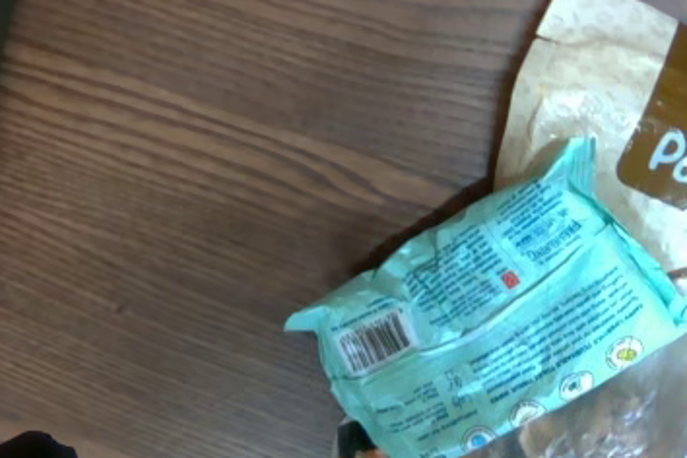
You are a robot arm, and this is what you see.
[request] Is the teal packet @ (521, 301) broader than 3.9 cm? Answer yes or no.
[reply] Yes
[request] Please say which way the teal packet must be moved horizontally for it to be centred in this photo.
[reply] Left
